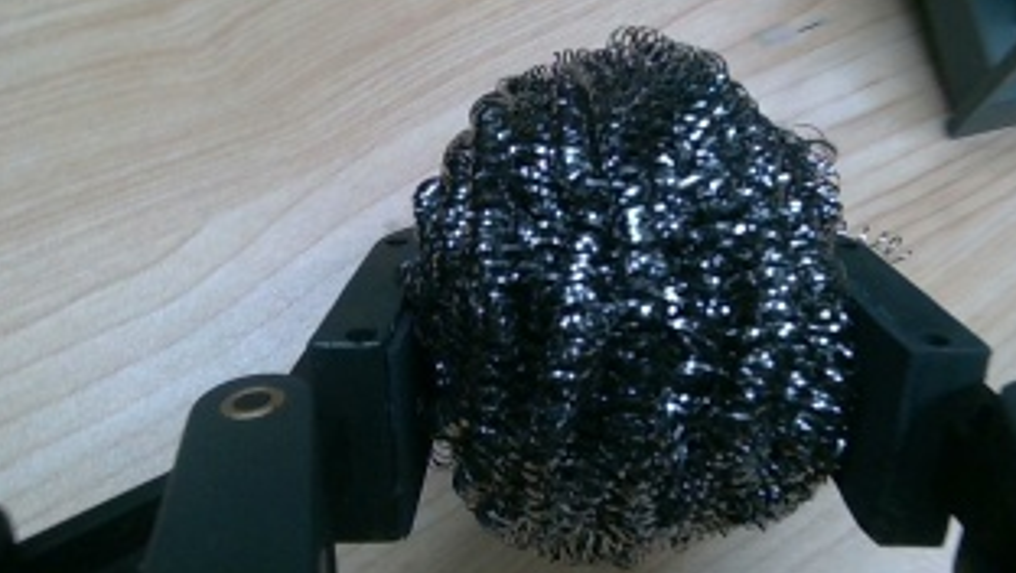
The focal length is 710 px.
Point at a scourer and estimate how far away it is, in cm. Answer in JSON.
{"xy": [623, 278], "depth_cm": 7.1}
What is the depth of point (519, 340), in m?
0.07
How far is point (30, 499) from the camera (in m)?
0.13
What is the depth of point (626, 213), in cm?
7.2
